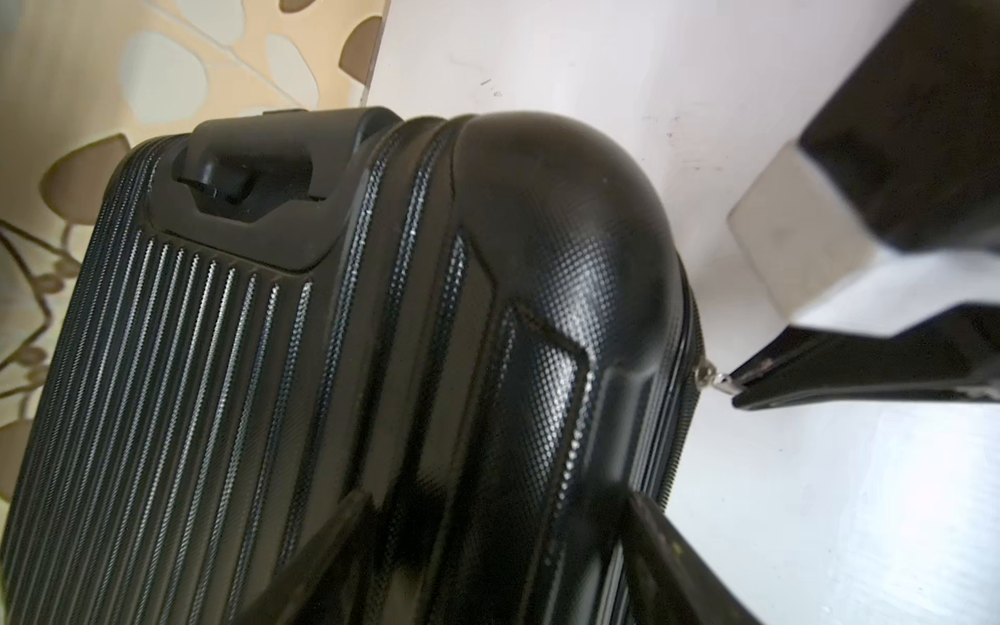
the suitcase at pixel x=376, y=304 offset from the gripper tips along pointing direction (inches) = 1.2
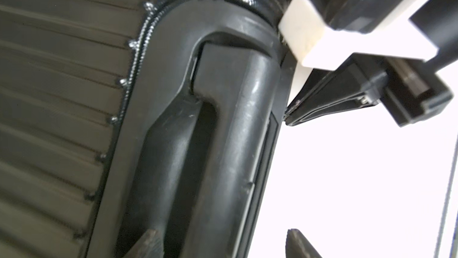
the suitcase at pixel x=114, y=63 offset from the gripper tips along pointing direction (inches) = 1.8
